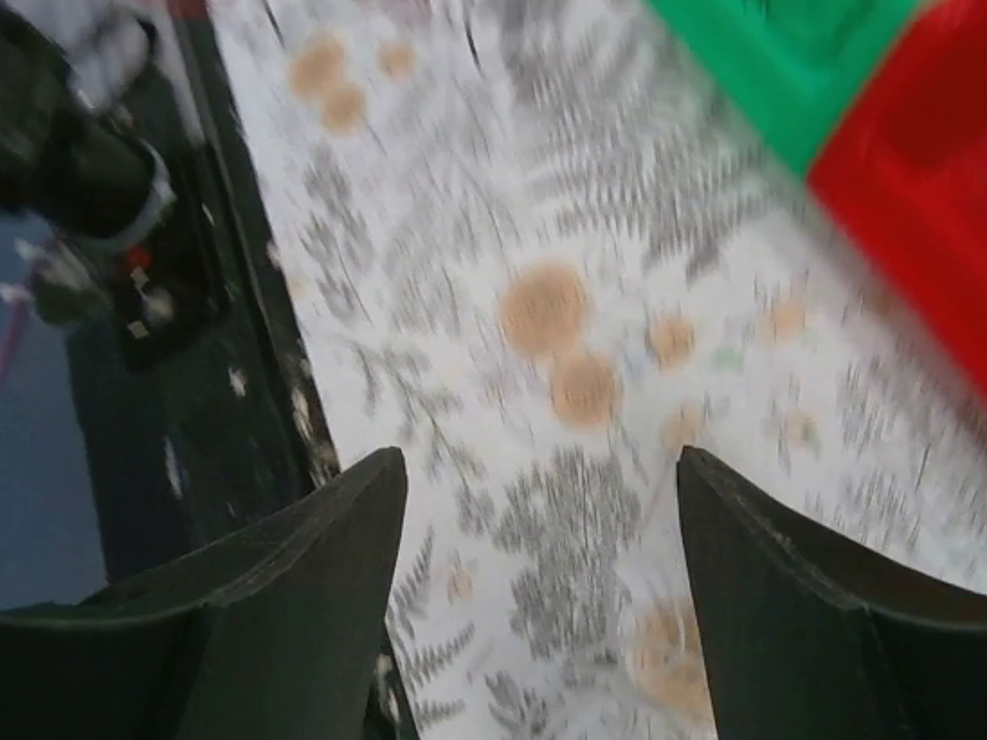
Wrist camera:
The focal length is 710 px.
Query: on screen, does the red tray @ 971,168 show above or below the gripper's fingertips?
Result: above
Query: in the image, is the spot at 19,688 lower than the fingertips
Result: yes
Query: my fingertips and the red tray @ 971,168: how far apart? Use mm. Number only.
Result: 200
